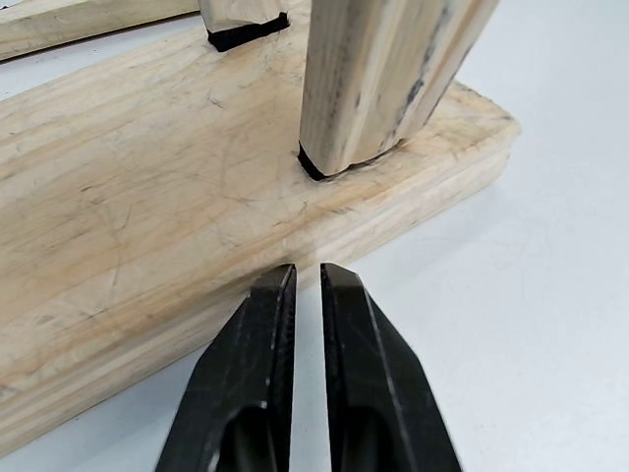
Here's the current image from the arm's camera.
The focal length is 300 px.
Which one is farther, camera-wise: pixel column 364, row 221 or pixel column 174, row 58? I'd go with pixel column 174, row 58.
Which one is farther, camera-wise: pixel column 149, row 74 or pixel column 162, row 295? I'd go with pixel column 149, row 74.
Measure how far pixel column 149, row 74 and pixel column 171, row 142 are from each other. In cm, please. 5.7cm or so.
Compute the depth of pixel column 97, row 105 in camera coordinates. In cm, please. Somewhere near 13.7cm.
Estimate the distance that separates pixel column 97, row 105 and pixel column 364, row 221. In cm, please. About 13.5cm, straight-line.
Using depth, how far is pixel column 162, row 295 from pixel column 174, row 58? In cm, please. About 13.4cm.
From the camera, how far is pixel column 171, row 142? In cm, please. I'd say 11.9cm.
